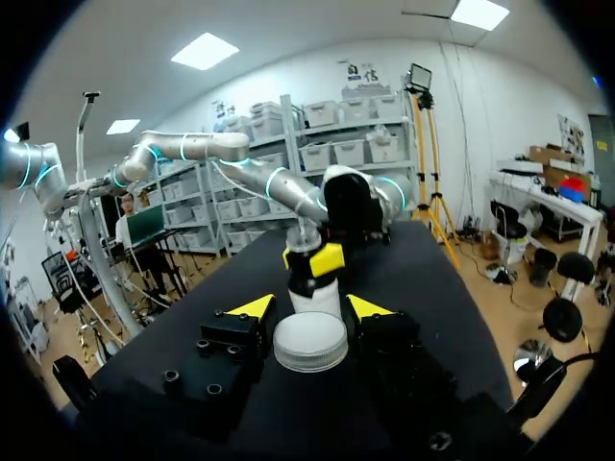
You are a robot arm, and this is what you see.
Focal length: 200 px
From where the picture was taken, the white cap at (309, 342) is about 0.08 m away.
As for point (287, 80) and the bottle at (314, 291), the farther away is point (287, 80).
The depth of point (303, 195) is 0.51 m.
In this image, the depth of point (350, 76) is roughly 1.80 m.
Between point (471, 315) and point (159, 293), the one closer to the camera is point (471, 315).
